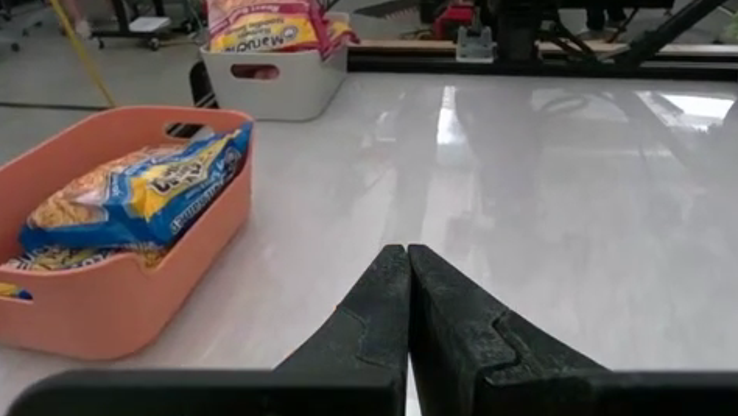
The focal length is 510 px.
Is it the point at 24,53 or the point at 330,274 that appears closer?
the point at 330,274

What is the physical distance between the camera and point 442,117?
56.4cm

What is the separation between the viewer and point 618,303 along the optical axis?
12.36 inches

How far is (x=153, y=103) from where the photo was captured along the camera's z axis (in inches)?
110.46

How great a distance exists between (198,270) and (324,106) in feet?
1.02

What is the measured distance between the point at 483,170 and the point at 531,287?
0.15 meters

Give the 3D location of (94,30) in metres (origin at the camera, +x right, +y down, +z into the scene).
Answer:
(-2.200, -1.420, 3.926)

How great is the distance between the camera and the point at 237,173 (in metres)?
0.37

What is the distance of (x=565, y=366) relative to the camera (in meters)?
0.06

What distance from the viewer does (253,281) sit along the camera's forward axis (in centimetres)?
34.4

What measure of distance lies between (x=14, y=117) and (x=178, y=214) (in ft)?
10.40

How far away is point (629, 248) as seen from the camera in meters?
0.36

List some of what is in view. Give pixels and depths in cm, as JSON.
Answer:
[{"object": "orange bin", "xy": [94, 312], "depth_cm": 25.8}]

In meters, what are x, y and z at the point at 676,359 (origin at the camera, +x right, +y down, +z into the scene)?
(0.166, 0.082, 0.276)

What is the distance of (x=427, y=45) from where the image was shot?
743 mm

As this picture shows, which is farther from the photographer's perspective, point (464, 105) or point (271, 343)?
point (464, 105)

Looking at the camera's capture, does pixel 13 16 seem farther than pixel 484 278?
Yes

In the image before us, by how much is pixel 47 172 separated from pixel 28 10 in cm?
583.9
